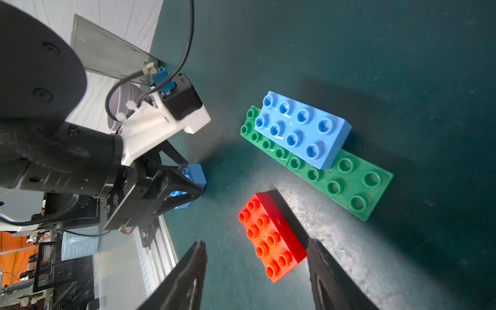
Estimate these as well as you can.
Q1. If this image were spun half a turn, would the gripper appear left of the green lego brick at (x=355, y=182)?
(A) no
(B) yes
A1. (A)

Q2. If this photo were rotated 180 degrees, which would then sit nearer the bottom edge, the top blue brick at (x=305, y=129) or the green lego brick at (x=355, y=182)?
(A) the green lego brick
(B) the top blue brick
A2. (B)

